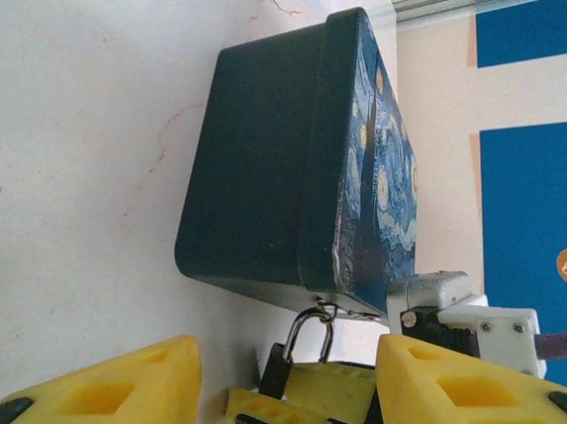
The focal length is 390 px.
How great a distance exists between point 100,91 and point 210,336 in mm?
120

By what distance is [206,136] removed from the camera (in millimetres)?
183

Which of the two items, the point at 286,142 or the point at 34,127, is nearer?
the point at 34,127

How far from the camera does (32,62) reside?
0.115 m

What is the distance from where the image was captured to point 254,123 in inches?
6.82

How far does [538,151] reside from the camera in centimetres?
62.4

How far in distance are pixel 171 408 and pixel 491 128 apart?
71.2cm

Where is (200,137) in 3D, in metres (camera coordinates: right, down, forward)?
(-0.040, -0.035, 0.185)

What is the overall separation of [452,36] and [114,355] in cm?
74.7

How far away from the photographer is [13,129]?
4.31 inches

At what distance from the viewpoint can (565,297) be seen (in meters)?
0.602

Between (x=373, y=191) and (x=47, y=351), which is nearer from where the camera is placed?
(x=47, y=351)

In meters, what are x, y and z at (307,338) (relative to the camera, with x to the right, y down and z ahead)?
(0.018, 0.096, 0.294)

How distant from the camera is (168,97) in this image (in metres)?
0.166

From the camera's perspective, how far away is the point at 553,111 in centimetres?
61.8

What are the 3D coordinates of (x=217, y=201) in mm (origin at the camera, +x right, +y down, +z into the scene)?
(-28, -5, 167)

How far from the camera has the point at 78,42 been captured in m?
0.128

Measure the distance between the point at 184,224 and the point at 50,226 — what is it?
2.31 inches

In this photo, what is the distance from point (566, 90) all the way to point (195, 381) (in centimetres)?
74.0

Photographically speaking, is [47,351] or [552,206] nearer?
[47,351]

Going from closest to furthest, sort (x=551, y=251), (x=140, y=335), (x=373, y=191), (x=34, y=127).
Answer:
(x=34, y=127) → (x=140, y=335) → (x=373, y=191) → (x=551, y=251)

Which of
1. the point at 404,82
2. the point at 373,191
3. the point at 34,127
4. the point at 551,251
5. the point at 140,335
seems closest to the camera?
the point at 34,127

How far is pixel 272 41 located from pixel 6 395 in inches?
6.78
